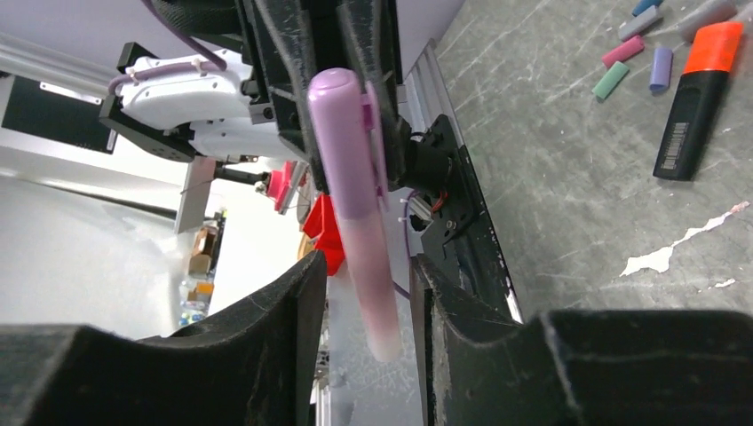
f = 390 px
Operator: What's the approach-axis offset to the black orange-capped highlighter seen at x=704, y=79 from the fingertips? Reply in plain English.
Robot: Around 5.9 inches forward.
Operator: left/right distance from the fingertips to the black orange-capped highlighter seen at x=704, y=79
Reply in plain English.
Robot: 8.6 inches to the right or so.
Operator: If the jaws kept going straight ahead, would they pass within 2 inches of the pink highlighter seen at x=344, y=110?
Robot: Nope
